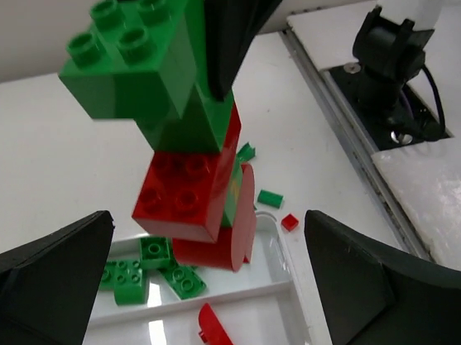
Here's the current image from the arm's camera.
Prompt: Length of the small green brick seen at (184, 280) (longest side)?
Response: About 4.5 cm

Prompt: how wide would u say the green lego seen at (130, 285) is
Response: About 3.5 cm

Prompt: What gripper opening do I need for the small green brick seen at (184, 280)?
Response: About 3.0 cm

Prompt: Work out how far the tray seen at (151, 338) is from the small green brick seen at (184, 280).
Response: About 6.9 cm

